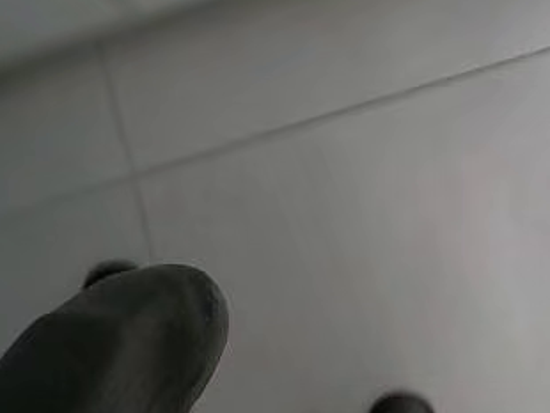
Along the viewing direction, how far away is the surface at column 488, row 392?

24.0 inches or so.

From the camera, how far is the surface at column 167, row 151?

The surface at column 167, row 151 sits about 27.3 inches away.

How far away from the viewer does the surface at column 540, row 225 sit?

Around 23.9 inches.

Find the distance between the surface at column 410, row 374 and the camera.

24.7 inches, roughly.

How far apart, point to point, are the surface at column 167, row 151 and the surface at column 410, row 374?

~11.9 inches

Give me the range from the camera to the surface at column 215, row 256.

Close to 26.6 inches.

